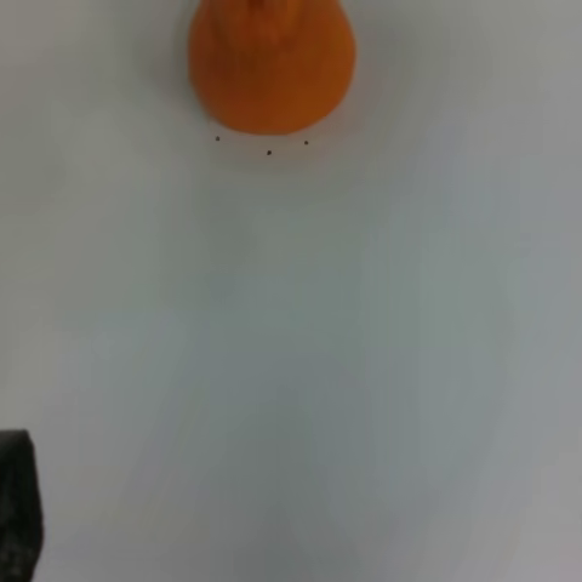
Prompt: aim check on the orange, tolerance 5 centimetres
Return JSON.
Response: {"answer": true}

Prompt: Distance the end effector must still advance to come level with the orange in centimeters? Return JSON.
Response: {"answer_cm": 26.5}

